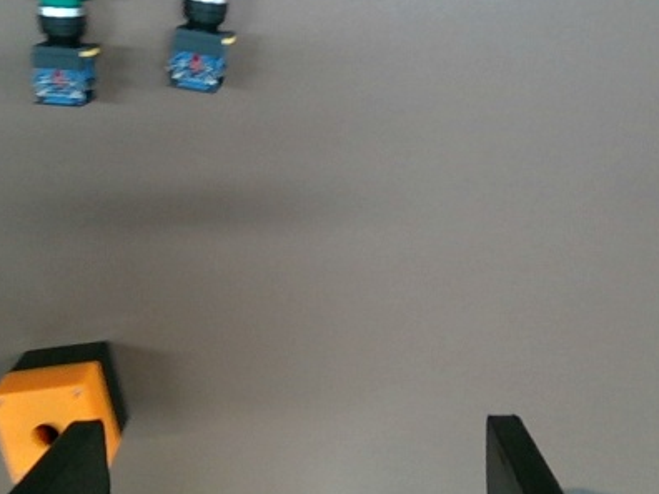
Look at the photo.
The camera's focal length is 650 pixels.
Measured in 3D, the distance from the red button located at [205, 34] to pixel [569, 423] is 45 centimeters.
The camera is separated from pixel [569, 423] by 58 centimeters.
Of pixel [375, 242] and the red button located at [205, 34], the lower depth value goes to the red button located at [205, 34].
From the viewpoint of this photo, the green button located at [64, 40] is 43 centimeters away.
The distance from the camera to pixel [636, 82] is 46 centimeters.
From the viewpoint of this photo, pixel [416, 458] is 59 centimeters away.
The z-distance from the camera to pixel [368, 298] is 53 centimeters.
